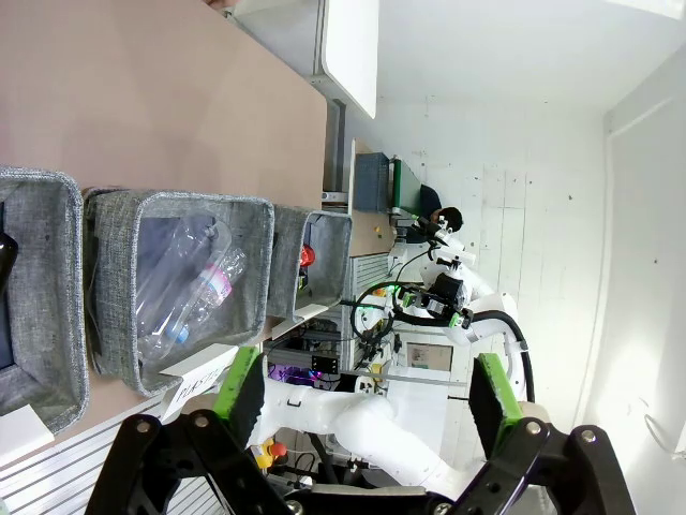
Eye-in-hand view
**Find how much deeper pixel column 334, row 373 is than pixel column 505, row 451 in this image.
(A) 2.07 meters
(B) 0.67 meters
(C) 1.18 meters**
(A)

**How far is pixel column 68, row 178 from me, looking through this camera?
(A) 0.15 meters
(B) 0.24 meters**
(B)

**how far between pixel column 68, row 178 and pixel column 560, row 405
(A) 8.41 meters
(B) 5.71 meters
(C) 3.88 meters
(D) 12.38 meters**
(C)

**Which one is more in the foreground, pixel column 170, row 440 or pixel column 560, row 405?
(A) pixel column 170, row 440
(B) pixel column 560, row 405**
(A)

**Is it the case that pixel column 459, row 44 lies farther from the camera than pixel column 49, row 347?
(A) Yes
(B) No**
(A)

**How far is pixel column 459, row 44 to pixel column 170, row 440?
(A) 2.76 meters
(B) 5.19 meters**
(A)

